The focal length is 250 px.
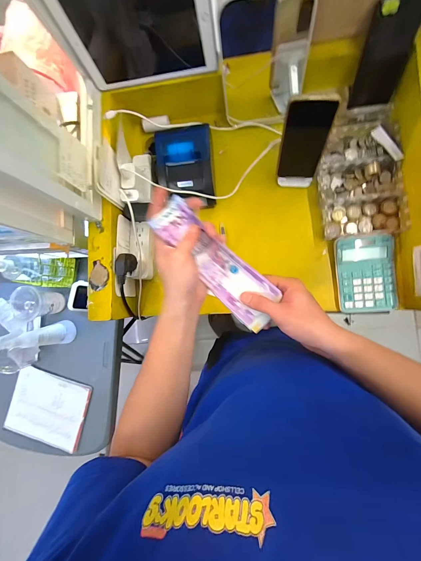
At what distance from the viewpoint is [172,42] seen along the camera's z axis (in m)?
0.674

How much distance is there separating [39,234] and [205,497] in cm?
43.8

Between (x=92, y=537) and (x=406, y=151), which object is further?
(x=406, y=151)

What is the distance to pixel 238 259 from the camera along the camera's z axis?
34.7cm

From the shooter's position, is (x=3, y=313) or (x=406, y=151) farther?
(x=3, y=313)

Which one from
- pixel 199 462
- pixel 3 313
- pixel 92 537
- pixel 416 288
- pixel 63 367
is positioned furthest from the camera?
pixel 63 367

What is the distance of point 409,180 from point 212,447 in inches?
20.95

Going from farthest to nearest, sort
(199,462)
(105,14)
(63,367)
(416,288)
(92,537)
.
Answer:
(63,367), (105,14), (416,288), (199,462), (92,537)

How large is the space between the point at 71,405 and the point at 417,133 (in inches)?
41.31

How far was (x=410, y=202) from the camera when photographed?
1.500 feet

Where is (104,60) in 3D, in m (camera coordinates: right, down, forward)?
(-0.224, -0.467, 0.539)

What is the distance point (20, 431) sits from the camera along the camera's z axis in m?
0.780

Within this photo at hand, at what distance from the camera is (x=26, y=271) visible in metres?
0.668

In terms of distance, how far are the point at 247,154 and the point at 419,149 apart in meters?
0.305

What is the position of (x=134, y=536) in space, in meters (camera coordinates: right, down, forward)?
(-0.051, 0.173, 0.172)

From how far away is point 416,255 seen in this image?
0.442 m

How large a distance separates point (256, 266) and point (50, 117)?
19.09 inches

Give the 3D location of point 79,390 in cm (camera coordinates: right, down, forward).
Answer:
(-39.4, 33.2, 76.8)

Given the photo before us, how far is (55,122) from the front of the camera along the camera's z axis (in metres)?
0.484

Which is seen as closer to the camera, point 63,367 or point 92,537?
point 92,537

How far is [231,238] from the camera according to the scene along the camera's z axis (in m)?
0.546

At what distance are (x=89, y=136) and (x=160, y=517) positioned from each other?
1.846 ft

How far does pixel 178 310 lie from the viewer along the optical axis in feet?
1.093
